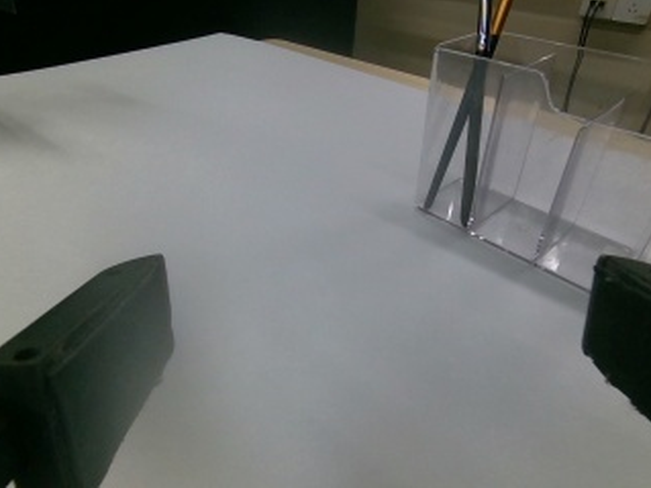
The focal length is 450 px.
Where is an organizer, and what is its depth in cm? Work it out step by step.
Position in the image: (574, 96)
Opposite edges: (551, 271), (593, 49)
Size in the image = √((593 − 551)² + (271 − 49)²) = 226 px
Actual size ≈ 11.8 cm
Depth = focal length × actual size ÷ size in the image = 450 × 11.8 ÷ 226 = 23.5 cm
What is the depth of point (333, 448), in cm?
15.9
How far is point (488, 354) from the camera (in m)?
0.194
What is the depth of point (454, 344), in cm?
19.8
